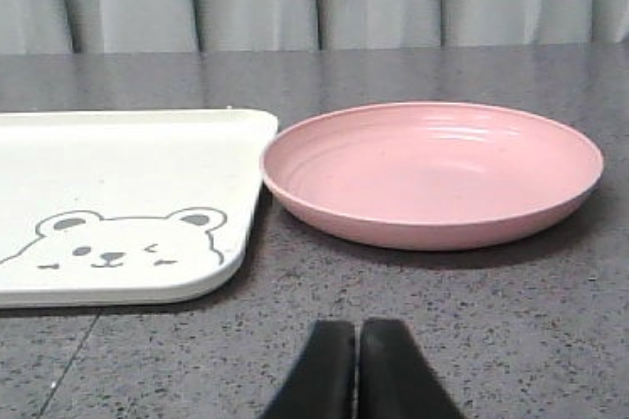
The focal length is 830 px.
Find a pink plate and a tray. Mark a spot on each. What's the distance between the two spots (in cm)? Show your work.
Pink plate: at (414, 175), depth ≈ 51.0 cm
Tray: at (111, 207), depth ≈ 48.0 cm
Difference across the image ≈ 17.7 cm
Depth difference = 51.0 - 48.0 = 3.0 cm
Distance = √(difference across the image² + depth difference²) = √(17.7² + 3.0²) = 18.0 cm
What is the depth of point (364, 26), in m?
0.879
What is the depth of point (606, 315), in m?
0.368
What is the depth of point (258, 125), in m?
0.593
